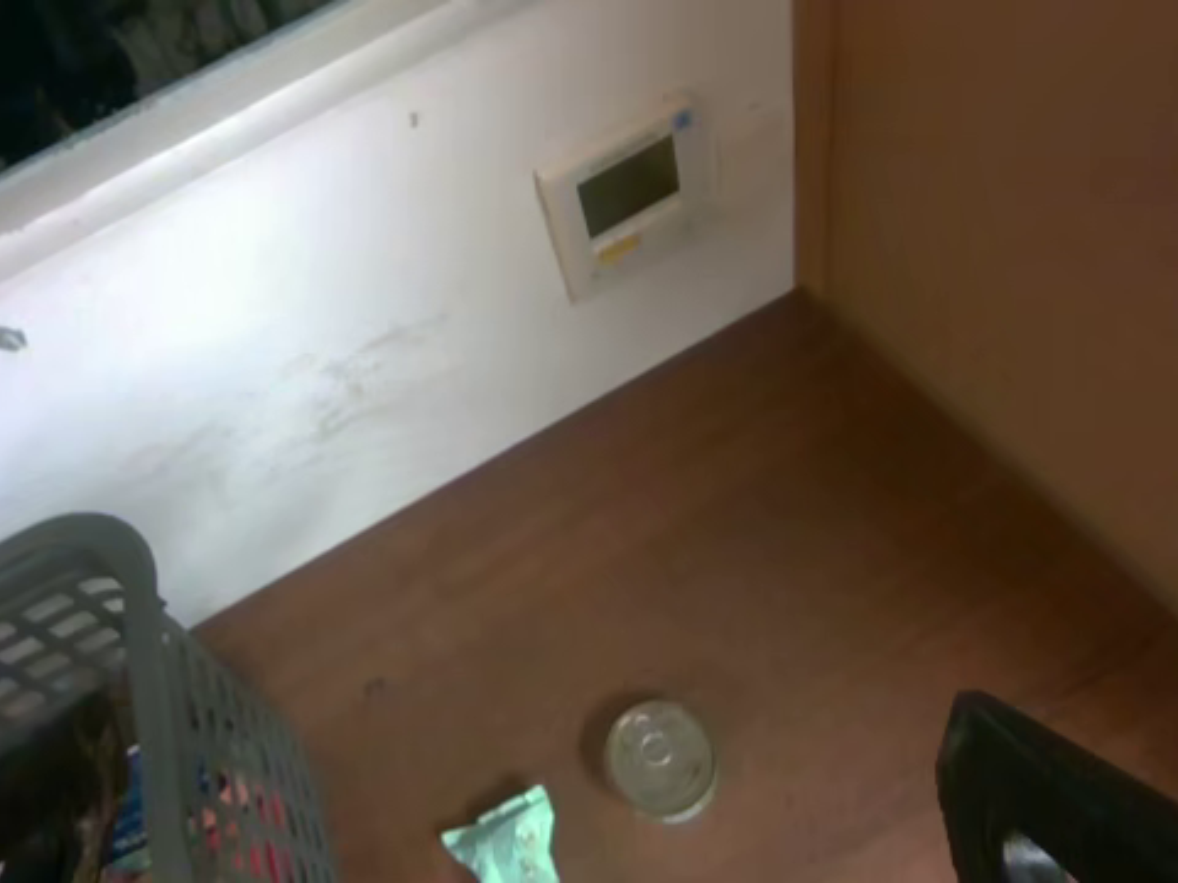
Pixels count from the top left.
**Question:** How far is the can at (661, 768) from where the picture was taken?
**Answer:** It's roughly 53.1 cm from the lens.

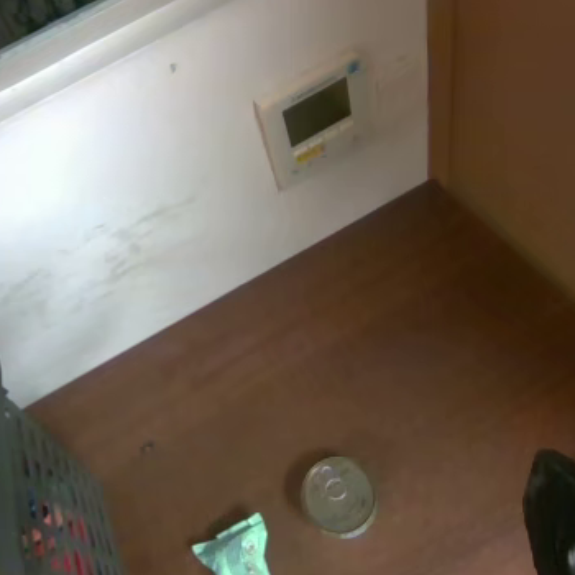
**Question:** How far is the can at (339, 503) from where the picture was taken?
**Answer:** It's roughly 53.0 cm from the lens.

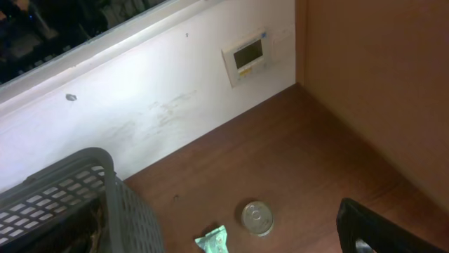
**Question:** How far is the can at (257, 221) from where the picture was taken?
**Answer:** It's roughly 53.0 cm from the lens.

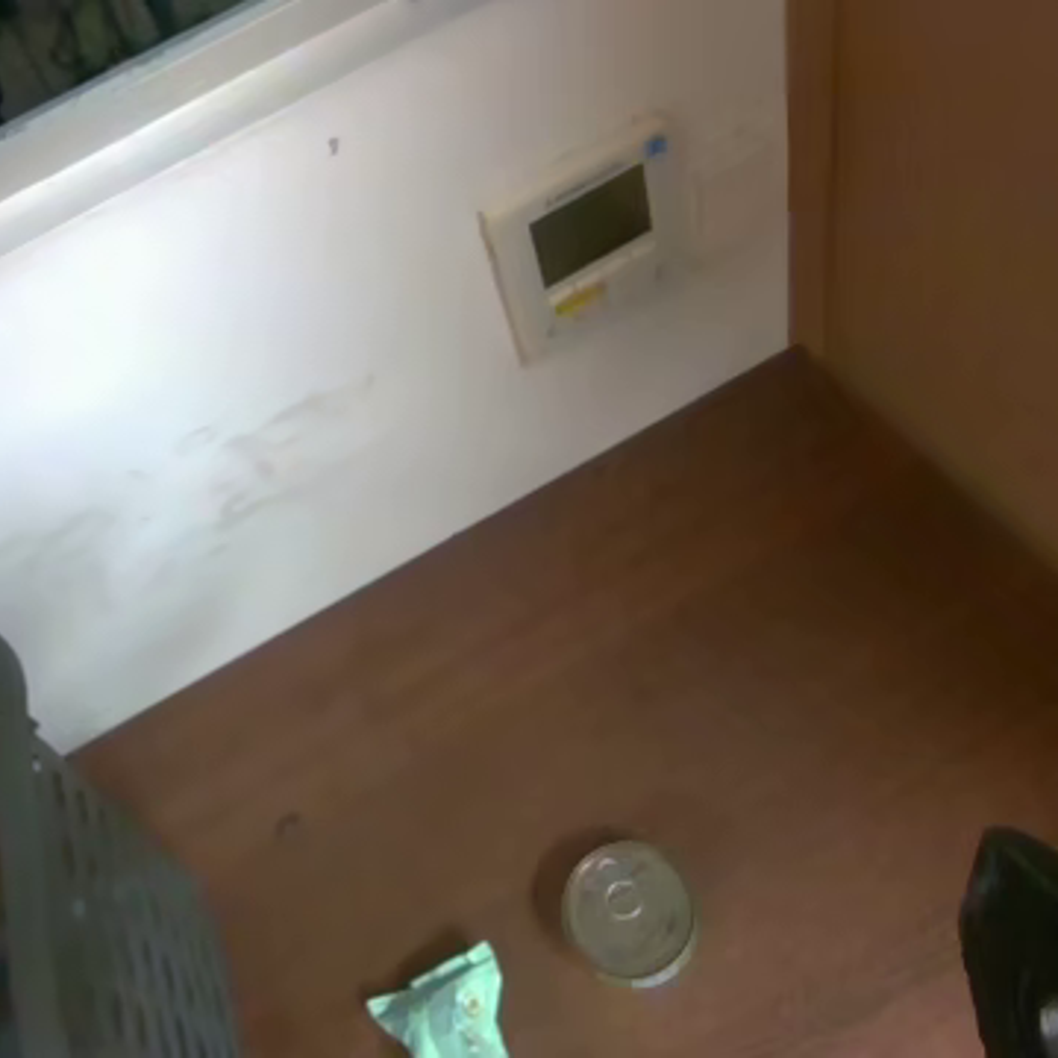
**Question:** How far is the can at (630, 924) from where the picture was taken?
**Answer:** It's roughly 53.0 cm from the lens.

